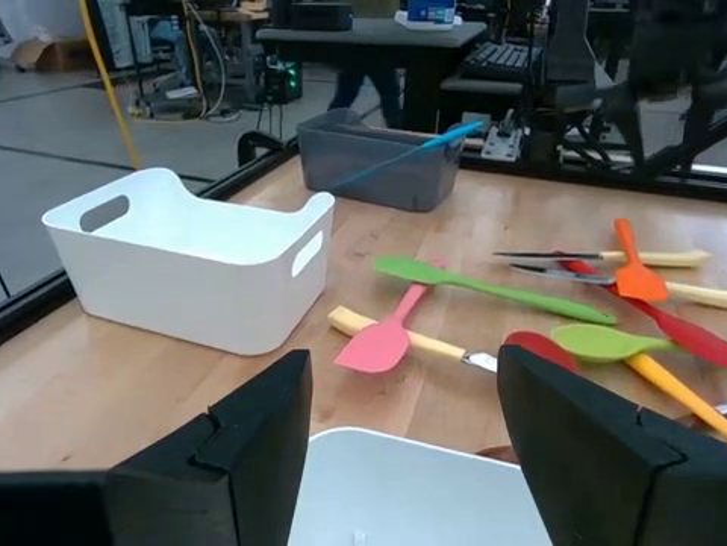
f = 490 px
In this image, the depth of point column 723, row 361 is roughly 32.1 cm.
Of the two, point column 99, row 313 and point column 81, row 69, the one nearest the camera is point column 99, row 313.
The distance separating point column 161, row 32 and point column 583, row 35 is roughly 416.2 cm.
